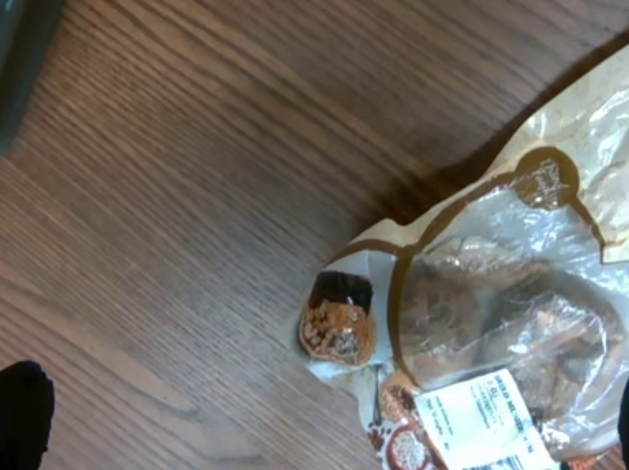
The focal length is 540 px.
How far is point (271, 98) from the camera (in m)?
0.23
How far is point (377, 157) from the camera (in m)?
0.22
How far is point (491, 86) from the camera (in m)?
0.21
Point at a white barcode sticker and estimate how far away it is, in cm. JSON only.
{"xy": [481, 431], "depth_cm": 20.9}
